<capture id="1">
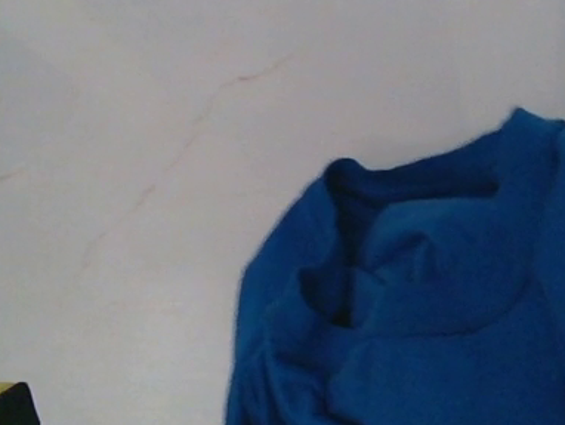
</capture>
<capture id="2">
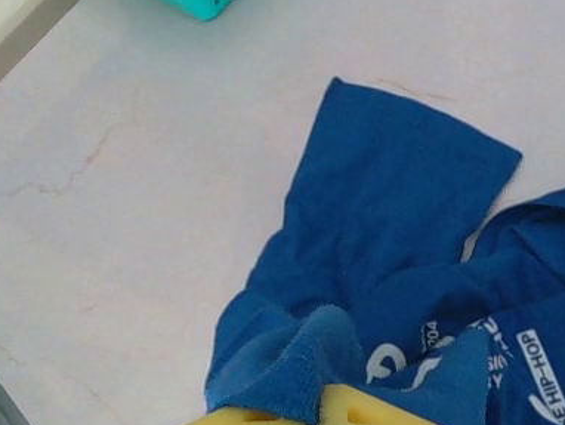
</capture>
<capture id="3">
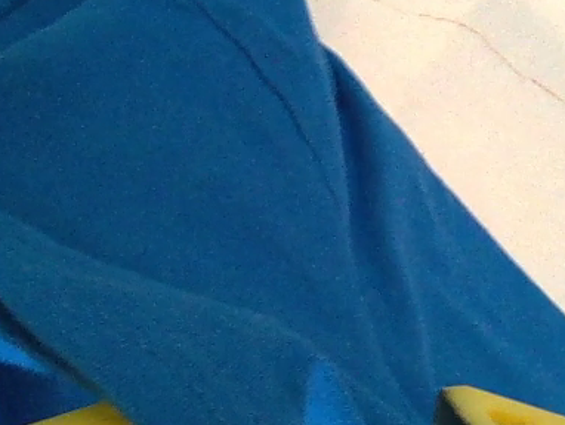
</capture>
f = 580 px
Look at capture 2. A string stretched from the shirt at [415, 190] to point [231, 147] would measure 17.7 cm.
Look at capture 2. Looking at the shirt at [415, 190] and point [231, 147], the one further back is point [231, 147].
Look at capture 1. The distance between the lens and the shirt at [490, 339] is 20.0 cm.
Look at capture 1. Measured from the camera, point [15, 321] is 39.2 cm away.
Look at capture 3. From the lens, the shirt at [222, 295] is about 16.6 cm away.
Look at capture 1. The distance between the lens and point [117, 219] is 38.8 cm.
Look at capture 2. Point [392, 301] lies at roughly 37.2 cm from the camera.
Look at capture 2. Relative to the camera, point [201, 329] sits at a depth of 46.1 cm.
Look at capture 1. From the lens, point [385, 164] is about 33.0 cm away.
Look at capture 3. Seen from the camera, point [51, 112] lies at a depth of 18.0 cm.
